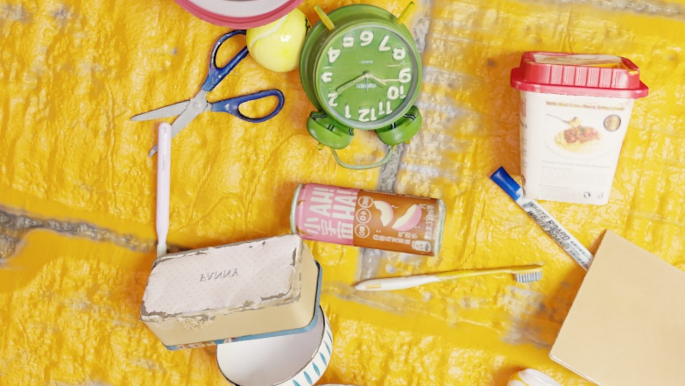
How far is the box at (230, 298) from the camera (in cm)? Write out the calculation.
Edge pixels: (140, 306), (320, 279)
Real span across the line of sight ≈ 18.0 cm
Apparent span = √((320 − 140)² + (306 − 279)²) = 182 px
Focal length ≈ 800 px
Distance from the camera = focal length × real span ÷ apparent span = 800 × 18.0 ÷ 182 = 79.1 cm
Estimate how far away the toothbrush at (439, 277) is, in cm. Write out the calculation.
Edge pixels: (353, 286), (542, 273)
Real span across the line of sight ≈ 19.1 cm
Apparent span = √((542 − 353)² + (286 − 273)²) = 189 px
Distance from the camera = focal length × real span ÷ apparent span = 800 × 19.1 ÷ 189 = 80.8 cm
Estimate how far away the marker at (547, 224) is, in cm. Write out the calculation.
Edge pixels: (494, 171), (590, 265)
Real span across the line of sight ≈ 13.2 cm
Apparent span = √((590 − 494)² + (265 − 171)²) = 134 px
Distance from the camera = focal length × real span ÷ apparent span = 800 × 13.2 ÷ 134 = 78.8 cm
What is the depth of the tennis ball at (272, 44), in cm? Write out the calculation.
Edge pixels: (290, 11), (290, 71)
Real span across the line of sight ≈ 5.8 cm
Apparent span = 71 − 11 = 60 px
Distance from the camera = focal length × real span ÷ apparent span = 800 × 5.8 ÷ 60 = 77.3 cm
